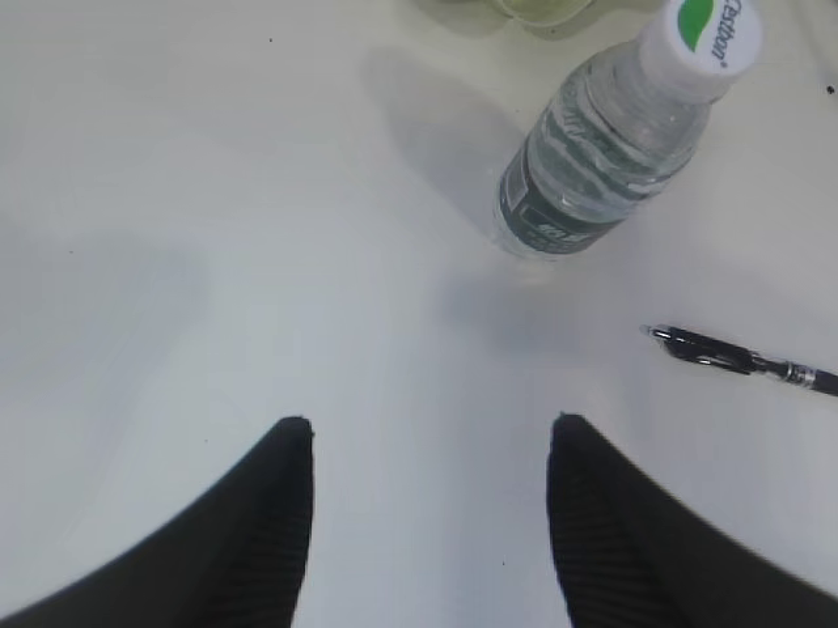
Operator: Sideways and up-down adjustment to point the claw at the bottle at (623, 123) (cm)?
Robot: 6.7cm to the right, 4.7cm up
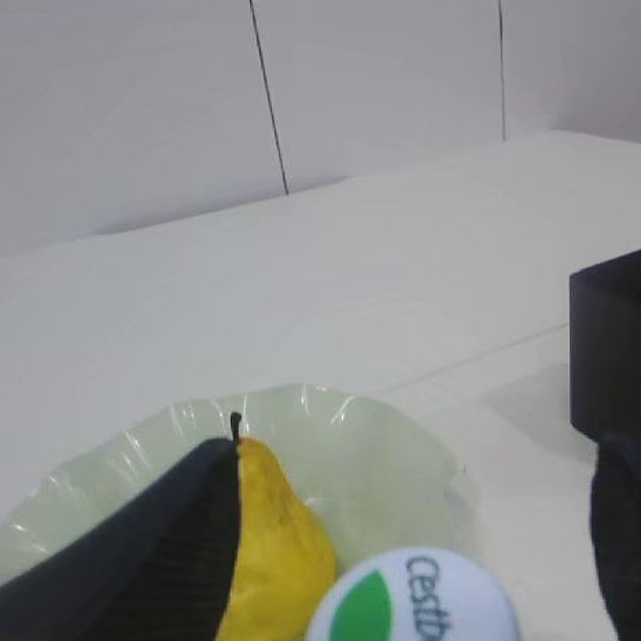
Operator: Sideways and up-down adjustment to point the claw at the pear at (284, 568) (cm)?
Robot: 5.2cm to the left, 12.8cm down
